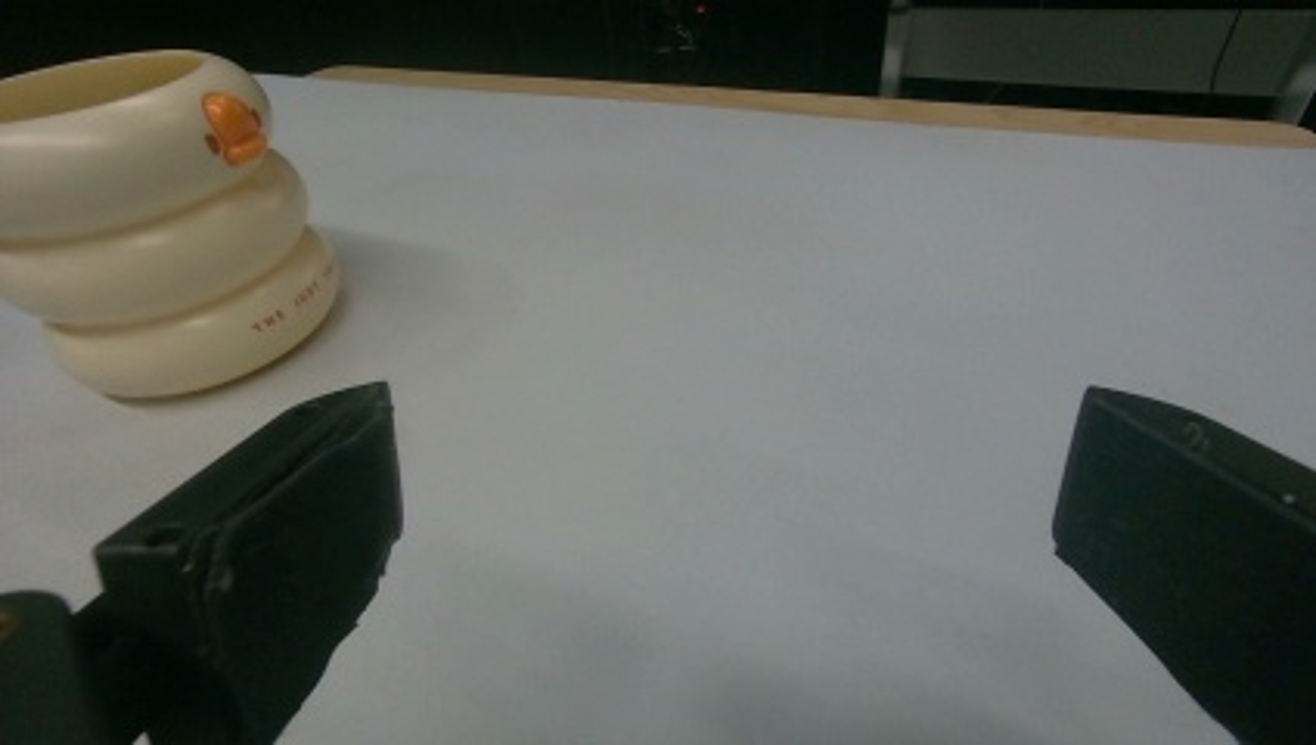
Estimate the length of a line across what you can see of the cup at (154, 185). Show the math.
Real size ≈ 12.9 cm
Opposite edges: (136, 53), (184, 391)
Size in pixels = √((184 - 136)² + (391 - 53)²) = 341 px
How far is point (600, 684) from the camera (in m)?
0.153
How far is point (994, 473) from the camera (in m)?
0.190
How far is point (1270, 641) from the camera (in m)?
0.062
